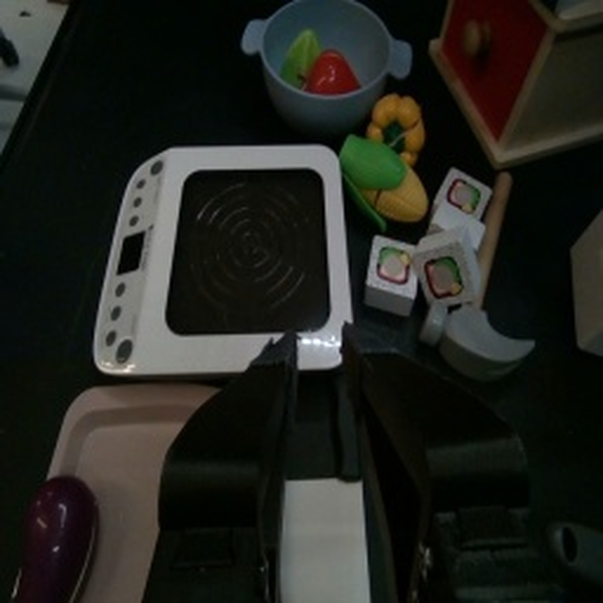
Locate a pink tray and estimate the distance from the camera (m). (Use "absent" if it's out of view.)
<95, 460>, 0.237 metres
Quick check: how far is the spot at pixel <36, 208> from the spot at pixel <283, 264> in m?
That's roughly 0.226 metres.
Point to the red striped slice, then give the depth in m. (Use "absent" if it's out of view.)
absent
